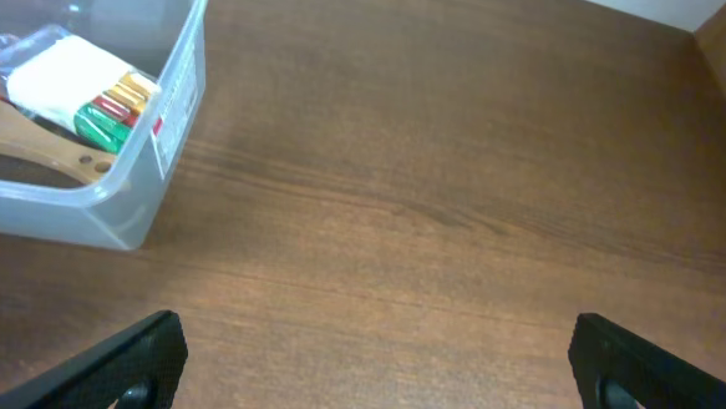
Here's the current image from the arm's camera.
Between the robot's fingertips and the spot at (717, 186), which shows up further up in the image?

In the image, the spot at (717, 186) appears further up.

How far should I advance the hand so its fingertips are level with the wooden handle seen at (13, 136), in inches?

Approximately 7.4 in.

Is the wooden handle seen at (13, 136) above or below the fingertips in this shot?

In the shot, the wooden handle seen at (13, 136) is above the fingertips.

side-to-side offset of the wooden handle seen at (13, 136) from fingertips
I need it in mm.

Maybe 248 mm left.

